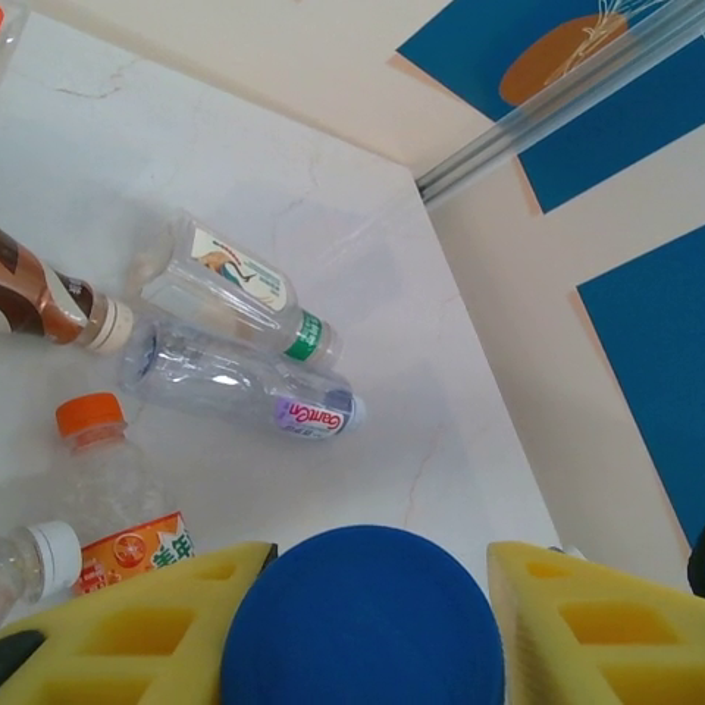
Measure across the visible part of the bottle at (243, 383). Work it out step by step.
Actual span ≈ 5.0 cm
Edge pixels: (232, 421), (255, 348)
Span in pixels = √((255 − 232)² + (421 − 348)²) = 77 px
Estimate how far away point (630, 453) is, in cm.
73.3
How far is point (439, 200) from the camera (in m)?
0.878
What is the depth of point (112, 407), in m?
0.295
